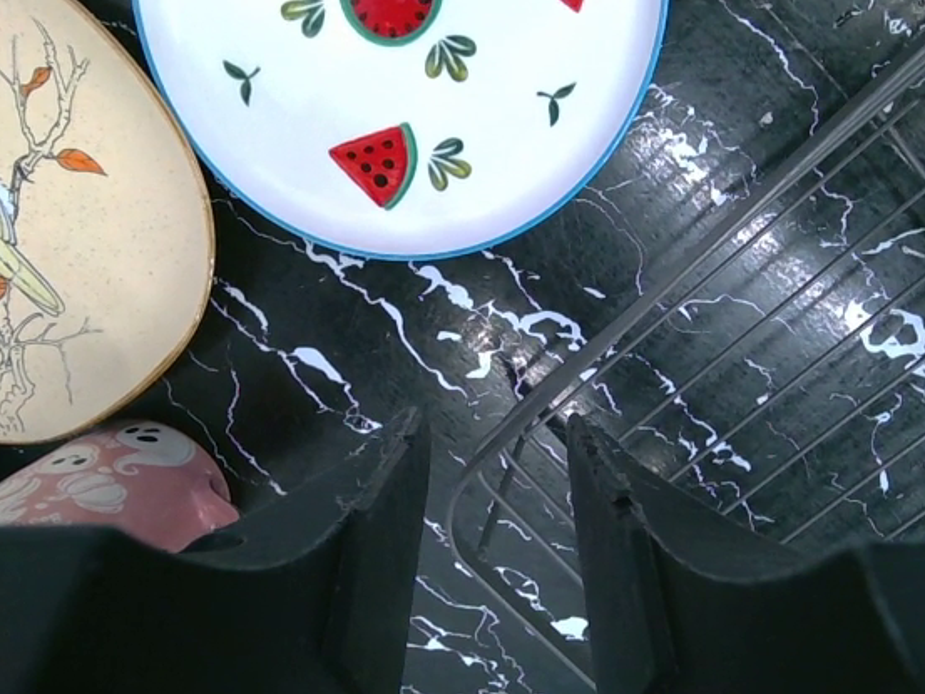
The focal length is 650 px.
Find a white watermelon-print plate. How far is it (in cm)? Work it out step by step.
Position in the image: (407, 96)
Edge pixels: (166, 96), (641, 96)
Apparent size = 641 - 166 = 475 px
Physical size ≈ 18.8 cm
Depth = focal length × physical size / apparent size = 650 × 18.8 / 475 = 25.7 cm
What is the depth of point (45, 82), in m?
0.267
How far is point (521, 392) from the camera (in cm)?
30.9
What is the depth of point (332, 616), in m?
0.065
